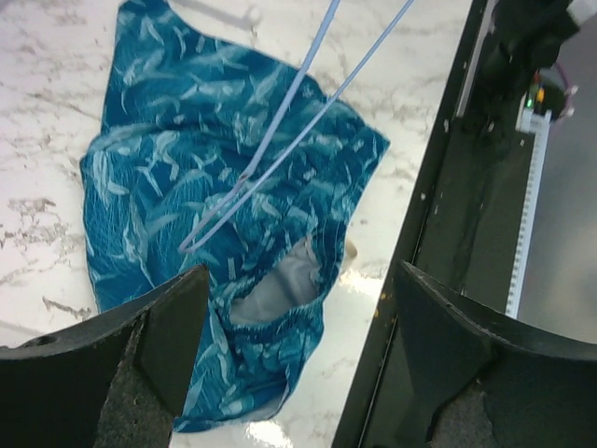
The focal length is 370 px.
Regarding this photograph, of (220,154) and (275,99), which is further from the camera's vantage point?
(275,99)

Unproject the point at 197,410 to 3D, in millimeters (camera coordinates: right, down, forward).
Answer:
(-101, 174, 342)

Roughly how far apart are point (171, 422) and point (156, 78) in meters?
0.51

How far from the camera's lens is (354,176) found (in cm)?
46.7

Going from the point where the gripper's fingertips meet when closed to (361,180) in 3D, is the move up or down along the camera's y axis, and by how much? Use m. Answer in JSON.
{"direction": "up", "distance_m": 0.077}

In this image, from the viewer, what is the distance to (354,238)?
1.498ft

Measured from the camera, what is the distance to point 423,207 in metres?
0.48

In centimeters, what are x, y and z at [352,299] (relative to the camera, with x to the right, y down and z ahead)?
(5.7, 8.7, 43.0)

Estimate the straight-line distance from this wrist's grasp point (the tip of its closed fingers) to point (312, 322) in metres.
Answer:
0.27

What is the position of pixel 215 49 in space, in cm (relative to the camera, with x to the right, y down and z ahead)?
(-13.1, -25.9, 53.5)

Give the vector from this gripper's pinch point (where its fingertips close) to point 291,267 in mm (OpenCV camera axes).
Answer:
(-13, 31, 285)

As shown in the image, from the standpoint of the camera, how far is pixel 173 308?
0.11m

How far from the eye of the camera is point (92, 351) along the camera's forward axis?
67 mm

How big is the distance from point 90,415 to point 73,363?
0.01 meters

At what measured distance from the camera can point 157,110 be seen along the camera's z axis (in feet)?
1.59

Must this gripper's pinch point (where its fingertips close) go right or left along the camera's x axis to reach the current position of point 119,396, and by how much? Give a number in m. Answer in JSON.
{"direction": "left", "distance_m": 0.037}

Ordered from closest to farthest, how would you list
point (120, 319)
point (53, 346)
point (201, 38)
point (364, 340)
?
point (53, 346) < point (120, 319) < point (364, 340) < point (201, 38)

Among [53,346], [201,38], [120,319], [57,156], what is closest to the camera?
[53,346]

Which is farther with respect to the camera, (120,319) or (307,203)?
(307,203)

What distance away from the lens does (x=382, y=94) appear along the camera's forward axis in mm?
534

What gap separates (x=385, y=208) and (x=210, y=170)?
0.742 feet

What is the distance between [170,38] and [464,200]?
1.576 ft

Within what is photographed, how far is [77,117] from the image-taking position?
1.685 feet

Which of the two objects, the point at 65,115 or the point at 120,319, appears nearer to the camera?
the point at 120,319

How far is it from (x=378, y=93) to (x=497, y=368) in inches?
20.53

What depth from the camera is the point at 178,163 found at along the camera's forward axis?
17.84 inches

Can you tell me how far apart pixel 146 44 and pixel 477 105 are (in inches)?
19.39
